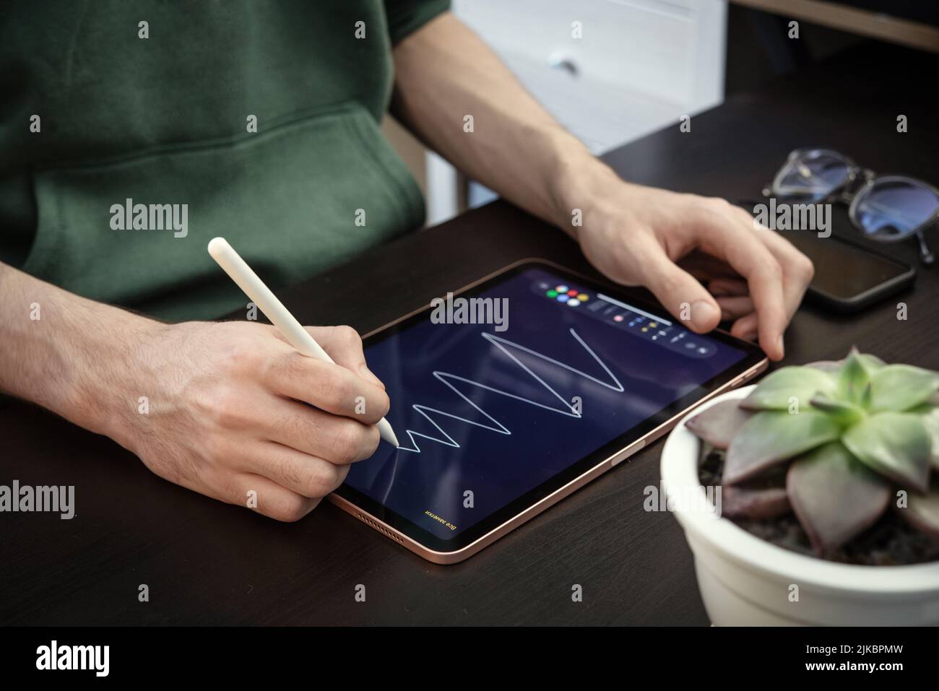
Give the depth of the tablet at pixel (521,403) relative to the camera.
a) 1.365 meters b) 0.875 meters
b
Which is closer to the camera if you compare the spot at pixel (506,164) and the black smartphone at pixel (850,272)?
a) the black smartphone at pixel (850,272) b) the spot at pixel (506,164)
a
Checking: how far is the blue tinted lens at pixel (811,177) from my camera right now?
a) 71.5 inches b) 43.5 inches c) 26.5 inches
b
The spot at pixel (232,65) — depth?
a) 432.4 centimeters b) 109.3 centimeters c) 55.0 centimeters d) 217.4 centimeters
b
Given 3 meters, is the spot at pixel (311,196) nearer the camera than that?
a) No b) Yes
b
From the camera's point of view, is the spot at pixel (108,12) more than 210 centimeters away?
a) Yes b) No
b
